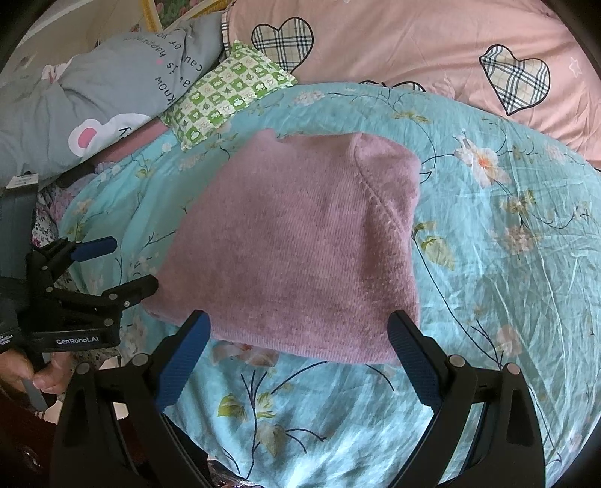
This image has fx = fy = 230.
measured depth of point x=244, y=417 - 5.5 inches
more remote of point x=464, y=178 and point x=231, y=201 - point x=464, y=178
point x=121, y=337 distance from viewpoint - 8.3 inches
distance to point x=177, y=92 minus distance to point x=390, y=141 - 7.5 inches
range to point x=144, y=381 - 2.1 inches
